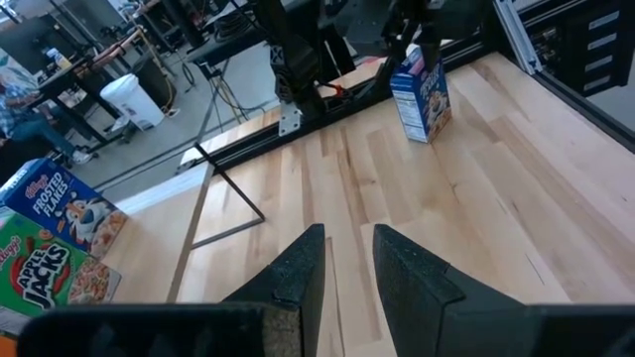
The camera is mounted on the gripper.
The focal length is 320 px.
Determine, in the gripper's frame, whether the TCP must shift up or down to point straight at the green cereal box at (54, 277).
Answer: down
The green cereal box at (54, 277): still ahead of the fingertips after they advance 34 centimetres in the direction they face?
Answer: No.
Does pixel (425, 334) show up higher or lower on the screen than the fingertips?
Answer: Lower.
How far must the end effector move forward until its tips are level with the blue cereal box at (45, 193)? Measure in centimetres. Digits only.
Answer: 24.1
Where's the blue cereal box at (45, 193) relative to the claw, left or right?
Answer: left
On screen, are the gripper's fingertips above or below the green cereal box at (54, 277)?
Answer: Above.
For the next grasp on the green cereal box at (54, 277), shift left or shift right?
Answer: left
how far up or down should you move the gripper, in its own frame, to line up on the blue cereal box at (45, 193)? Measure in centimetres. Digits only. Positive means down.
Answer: 8.3
